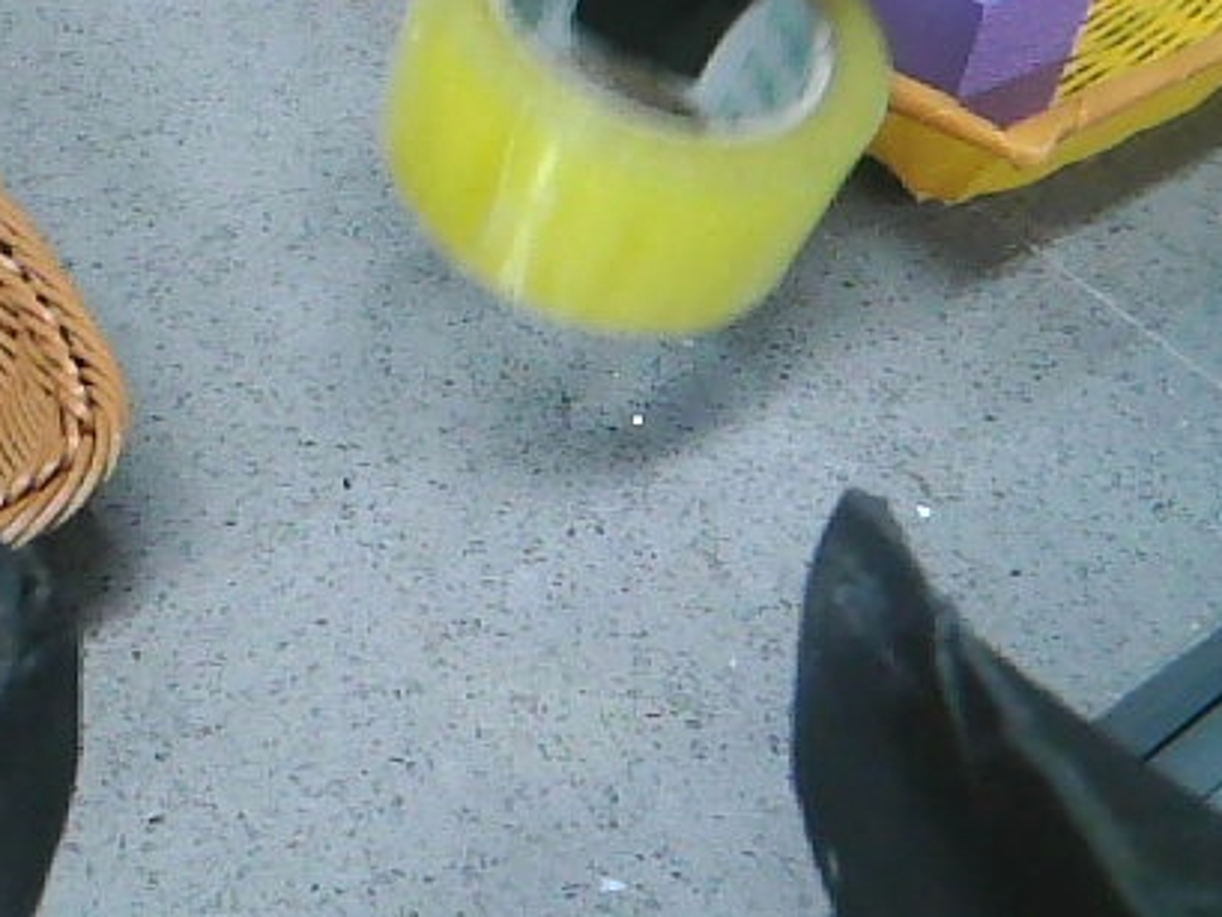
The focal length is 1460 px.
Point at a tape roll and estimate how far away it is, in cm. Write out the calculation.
Pixel: (608, 210)
Edges: (409, 6), (823, 208)
Size in pixels = √((823 − 409)² + (208 − 6)²) = 461 px
Actual size ≈ 10.1 cm
Depth = focal length × actual size / size in pixels = 1460 × 10.1 / 461 = 32.0 cm
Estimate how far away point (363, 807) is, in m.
0.331
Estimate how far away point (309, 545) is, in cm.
38.1
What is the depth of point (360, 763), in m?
0.339
